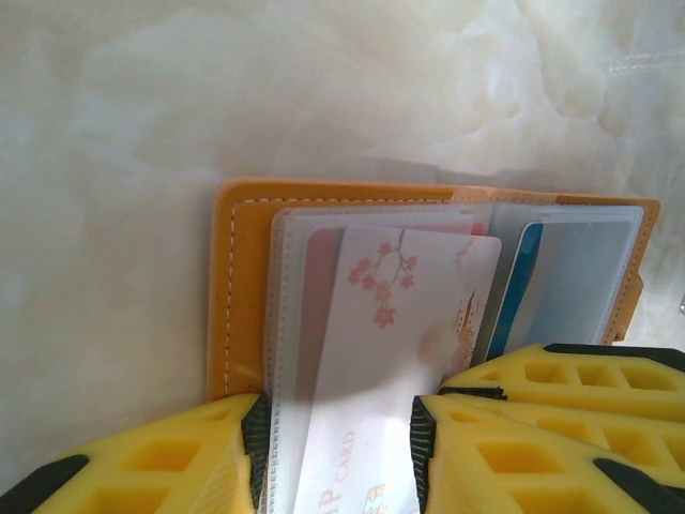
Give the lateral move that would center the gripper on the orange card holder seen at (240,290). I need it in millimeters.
left 19 mm
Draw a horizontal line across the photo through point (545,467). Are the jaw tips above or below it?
above
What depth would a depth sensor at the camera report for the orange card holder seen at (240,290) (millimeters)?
81 mm
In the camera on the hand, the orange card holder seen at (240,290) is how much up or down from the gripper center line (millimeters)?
up 31 mm
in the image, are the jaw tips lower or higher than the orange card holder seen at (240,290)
lower
